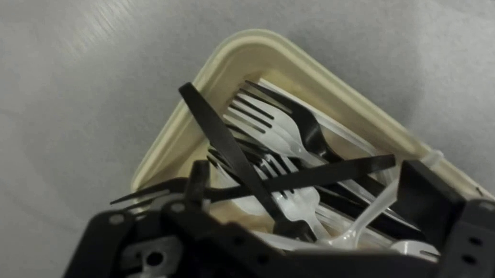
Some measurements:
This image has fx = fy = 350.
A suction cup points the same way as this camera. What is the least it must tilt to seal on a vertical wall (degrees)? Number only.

65

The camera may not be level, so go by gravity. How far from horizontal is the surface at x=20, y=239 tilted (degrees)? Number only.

0

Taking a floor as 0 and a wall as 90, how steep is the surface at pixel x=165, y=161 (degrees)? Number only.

64

